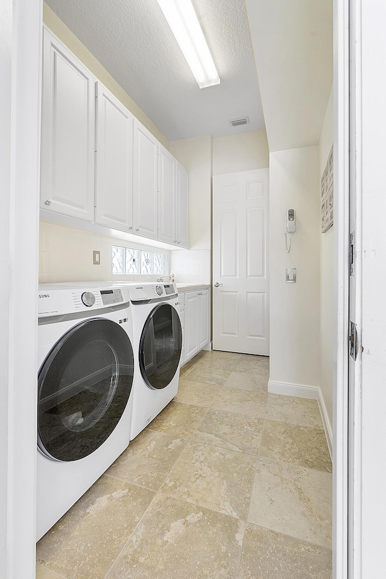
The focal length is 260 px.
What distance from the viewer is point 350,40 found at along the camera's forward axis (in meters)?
0.47

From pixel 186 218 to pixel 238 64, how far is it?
171 cm

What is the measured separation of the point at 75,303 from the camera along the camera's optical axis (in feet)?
3.54

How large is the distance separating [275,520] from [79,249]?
2.08m

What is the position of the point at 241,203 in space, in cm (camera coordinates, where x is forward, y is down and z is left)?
(345, -114, -65)

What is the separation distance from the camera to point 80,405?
3.61 feet

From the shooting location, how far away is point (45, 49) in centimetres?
143

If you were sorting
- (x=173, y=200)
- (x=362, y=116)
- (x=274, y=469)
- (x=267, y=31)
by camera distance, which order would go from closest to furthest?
1. (x=362, y=116)
2. (x=267, y=31)
3. (x=274, y=469)
4. (x=173, y=200)

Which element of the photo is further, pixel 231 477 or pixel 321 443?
pixel 321 443

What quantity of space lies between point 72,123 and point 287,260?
1890 mm

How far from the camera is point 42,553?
946 millimetres

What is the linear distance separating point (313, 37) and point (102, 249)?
199 cm

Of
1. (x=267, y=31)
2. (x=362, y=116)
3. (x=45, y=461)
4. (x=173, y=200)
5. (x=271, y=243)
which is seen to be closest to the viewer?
(x=362, y=116)

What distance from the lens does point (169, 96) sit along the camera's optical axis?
9.30 ft

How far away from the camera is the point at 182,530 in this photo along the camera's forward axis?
104cm

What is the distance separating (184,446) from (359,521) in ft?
4.22

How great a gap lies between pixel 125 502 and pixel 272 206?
228cm

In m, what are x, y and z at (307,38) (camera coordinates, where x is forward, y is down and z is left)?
(1.16, -1.12, -0.52)

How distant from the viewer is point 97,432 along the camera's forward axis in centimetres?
118

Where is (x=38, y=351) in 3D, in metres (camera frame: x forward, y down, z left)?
(0.91, 0.22, 0.54)

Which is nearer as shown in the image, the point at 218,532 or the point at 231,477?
the point at 218,532

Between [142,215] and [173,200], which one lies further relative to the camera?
[173,200]

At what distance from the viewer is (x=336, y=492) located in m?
0.49
